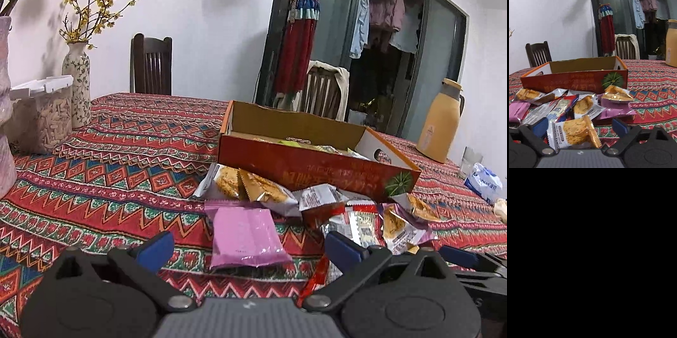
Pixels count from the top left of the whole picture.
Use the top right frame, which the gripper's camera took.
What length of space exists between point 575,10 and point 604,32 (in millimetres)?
804

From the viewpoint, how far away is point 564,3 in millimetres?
1661

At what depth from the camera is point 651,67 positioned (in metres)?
0.542

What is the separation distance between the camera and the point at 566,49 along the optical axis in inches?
78.42

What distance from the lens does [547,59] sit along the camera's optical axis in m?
1.262

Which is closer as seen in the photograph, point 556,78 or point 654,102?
point 654,102

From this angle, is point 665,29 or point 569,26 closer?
point 569,26

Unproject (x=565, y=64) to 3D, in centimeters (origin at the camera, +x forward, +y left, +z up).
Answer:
(51.2, 12.9, 9.2)

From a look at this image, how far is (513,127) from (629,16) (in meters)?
2.364

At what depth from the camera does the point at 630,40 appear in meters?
1.605

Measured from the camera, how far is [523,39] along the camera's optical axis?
853mm

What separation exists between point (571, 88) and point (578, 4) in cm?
207.0

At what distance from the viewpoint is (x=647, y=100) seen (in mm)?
264

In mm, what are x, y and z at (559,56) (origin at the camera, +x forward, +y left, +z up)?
(1719, 530, 455)

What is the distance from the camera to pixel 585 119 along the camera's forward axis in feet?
0.455

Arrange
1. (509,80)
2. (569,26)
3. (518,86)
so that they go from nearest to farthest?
(518,86) → (509,80) → (569,26)

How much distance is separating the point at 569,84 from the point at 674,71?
21.83 inches
